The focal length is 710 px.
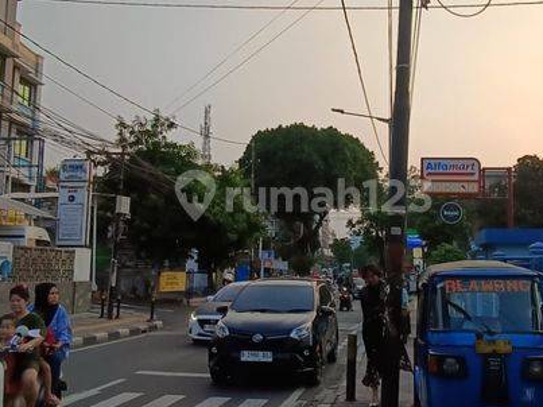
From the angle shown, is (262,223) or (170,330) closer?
(170,330)

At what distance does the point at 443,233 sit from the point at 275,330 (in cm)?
3886

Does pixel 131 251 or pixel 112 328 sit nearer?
pixel 112 328

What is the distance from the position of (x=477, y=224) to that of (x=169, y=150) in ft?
68.0

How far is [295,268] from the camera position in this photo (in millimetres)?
61911

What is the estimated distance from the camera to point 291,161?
5476 centimetres

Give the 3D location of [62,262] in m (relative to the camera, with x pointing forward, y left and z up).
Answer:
(26.02, 7.55, -2.12)

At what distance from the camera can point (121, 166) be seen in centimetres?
2732

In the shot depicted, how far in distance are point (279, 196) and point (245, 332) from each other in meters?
46.4

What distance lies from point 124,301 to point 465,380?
110 ft

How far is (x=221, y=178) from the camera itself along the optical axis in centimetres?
3749

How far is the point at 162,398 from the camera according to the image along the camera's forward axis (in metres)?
10.0

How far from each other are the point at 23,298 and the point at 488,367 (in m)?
4.61

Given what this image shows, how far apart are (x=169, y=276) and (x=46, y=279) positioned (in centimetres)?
1226

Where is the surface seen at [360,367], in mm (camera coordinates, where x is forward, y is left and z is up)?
(14292, -1806, -3316)

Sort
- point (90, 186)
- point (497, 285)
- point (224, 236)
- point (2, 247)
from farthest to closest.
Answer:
point (224, 236) → point (90, 186) → point (2, 247) → point (497, 285)

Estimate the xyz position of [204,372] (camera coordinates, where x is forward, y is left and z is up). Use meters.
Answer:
(12.55, 1.18, -2.98)

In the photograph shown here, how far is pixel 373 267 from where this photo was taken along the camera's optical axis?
9.41 metres

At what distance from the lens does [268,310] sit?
1182 centimetres

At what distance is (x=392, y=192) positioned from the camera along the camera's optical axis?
23.5ft

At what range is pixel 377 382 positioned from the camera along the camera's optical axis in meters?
9.64

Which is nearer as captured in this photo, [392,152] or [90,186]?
[392,152]

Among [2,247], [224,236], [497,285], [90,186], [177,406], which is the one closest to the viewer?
[497,285]
